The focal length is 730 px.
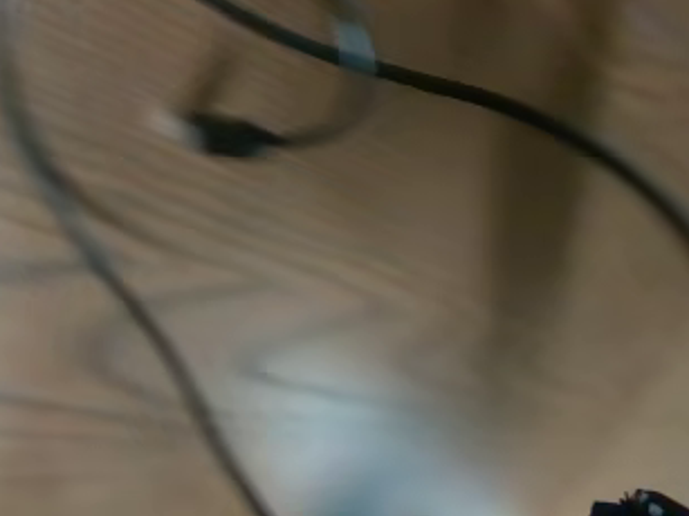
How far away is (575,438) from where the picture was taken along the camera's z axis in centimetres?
82.7

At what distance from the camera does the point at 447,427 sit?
583 mm

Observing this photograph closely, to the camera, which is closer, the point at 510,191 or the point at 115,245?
the point at 115,245

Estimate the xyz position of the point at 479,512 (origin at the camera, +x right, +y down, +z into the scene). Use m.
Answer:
(0.132, 0.253, 0.733)

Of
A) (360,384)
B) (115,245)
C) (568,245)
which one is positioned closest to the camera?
(115,245)

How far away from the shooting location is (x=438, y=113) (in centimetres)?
38.4

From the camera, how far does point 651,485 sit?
92.5cm

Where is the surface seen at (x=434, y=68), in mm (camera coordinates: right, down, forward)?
(43, -93, 366)

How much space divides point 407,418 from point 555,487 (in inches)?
16.75

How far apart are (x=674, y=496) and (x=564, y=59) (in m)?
0.675

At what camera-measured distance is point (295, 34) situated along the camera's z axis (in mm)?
296

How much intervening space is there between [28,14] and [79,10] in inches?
0.68

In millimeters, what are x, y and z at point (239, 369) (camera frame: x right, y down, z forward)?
(-55, 57, 373)

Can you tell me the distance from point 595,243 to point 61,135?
1.523ft

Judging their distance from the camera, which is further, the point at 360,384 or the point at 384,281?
the point at 360,384

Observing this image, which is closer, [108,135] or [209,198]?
[108,135]

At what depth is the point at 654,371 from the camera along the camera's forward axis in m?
0.910

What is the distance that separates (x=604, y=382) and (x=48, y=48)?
0.709 m

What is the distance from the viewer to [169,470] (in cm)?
37.3

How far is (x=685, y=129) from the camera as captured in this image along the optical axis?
61.2cm

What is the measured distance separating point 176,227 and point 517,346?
14.56 inches

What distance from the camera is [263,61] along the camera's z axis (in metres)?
0.291

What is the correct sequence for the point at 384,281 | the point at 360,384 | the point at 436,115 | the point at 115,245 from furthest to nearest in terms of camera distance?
the point at 360,384
the point at 384,281
the point at 436,115
the point at 115,245
